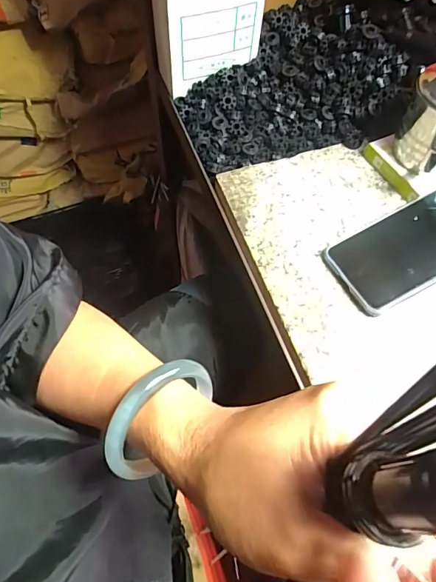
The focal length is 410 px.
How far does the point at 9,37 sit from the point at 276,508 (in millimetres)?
1053

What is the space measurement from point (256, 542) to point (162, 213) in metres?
0.796

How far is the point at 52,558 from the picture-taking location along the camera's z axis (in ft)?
0.746

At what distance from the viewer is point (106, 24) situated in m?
0.827

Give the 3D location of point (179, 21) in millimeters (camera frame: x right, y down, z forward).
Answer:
(-42, -294, 411)

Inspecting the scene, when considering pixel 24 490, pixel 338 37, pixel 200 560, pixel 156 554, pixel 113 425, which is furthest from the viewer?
pixel 200 560

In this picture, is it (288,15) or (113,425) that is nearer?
(113,425)

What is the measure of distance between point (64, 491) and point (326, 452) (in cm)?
18.8

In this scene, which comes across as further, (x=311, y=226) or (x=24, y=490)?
(x=311, y=226)

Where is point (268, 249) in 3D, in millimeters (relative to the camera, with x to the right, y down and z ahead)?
(48, -42, 389)

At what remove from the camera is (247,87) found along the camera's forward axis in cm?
47.0

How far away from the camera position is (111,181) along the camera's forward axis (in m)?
1.278

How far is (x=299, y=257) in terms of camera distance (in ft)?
1.264

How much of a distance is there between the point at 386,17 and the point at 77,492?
0.575 m

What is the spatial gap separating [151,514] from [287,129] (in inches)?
16.21

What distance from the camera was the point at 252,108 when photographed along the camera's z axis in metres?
0.469

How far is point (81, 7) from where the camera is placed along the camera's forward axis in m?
0.748

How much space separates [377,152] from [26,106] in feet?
2.889

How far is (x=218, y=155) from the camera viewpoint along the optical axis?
45.3 centimetres

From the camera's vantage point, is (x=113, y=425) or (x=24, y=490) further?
(x=24, y=490)

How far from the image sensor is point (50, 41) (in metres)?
0.859

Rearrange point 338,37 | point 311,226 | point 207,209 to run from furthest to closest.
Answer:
1. point 207,209
2. point 338,37
3. point 311,226

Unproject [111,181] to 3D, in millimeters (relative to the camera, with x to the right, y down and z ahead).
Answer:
(-344, -359, 1280)
